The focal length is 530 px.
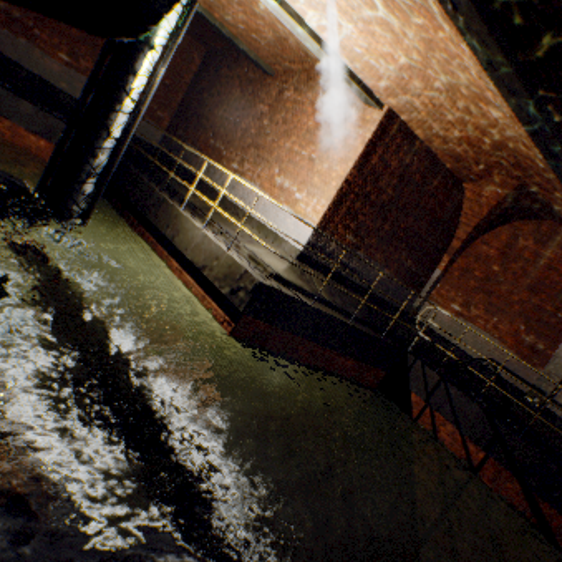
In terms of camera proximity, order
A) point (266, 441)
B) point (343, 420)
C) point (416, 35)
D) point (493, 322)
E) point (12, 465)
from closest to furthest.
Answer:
point (12, 465) < point (416, 35) < point (266, 441) < point (343, 420) < point (493, 322)

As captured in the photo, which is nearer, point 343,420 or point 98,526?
point 98,526

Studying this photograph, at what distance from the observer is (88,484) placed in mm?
2100

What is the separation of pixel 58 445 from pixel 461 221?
1460 centimetres

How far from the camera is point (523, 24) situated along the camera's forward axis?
255 inches

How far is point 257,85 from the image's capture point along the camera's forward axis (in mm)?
16933

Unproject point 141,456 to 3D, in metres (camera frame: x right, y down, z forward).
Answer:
(-2.75, 3.54, 10.31)

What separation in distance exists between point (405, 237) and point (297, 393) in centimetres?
558

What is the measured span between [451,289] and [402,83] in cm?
633

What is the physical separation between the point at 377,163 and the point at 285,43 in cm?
403

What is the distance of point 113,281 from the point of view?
14.3 m

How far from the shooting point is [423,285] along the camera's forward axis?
15.8 meters

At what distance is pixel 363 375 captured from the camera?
1251 cm

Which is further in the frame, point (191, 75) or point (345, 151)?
point (191, 75)

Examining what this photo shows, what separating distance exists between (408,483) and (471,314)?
533cm

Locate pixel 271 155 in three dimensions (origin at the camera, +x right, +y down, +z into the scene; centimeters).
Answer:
(-21, -330, 1517)

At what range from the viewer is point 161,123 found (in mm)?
20367

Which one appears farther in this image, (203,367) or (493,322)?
(493,322)

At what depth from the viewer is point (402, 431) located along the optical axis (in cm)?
1222

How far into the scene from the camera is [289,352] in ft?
35.8

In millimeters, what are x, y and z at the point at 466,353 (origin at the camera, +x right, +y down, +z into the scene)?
(5114, 2052, 14123)

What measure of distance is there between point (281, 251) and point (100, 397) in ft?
17.7

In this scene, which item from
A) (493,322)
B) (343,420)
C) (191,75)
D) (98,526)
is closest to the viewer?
(98,526)
